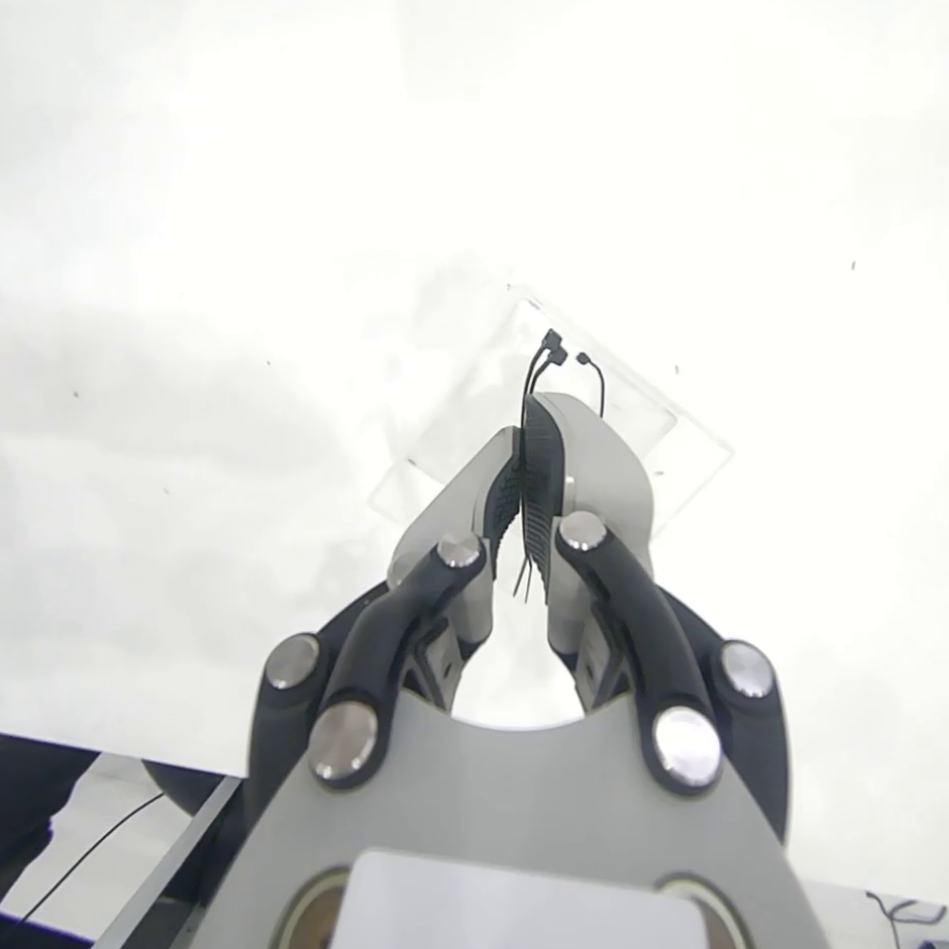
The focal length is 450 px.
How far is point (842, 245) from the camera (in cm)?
17.4
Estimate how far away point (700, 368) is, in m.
0.186
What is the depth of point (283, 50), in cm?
15.1
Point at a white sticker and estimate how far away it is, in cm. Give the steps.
Location: (420, 922)
Edge pixels: (338, 920), (702, 920)
Size in the image = 702 - 338 = 364 px
Actual size ~ 3.6 cm
Depth = focal length * actual size / size in the image = 450 * 3.6 / 364 = 4.5 cm
